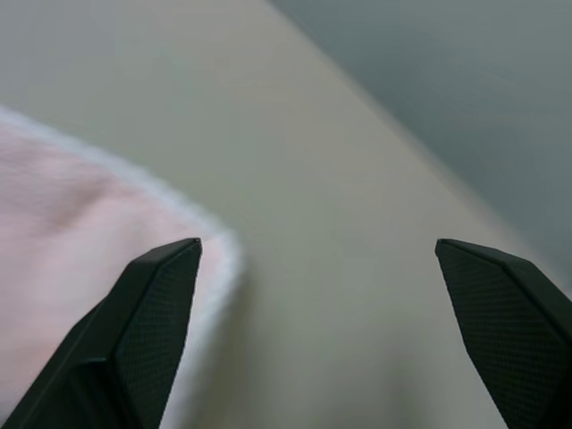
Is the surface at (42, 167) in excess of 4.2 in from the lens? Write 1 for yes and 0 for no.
1
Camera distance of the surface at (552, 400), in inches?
Roughly 2.4 in.
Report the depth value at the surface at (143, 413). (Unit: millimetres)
Roughly 64 mm.
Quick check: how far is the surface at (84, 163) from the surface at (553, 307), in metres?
Estimated: 0.175 m.
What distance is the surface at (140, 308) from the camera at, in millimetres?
63 mm or so.
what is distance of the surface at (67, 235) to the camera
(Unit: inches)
Looks like 5.8 in.
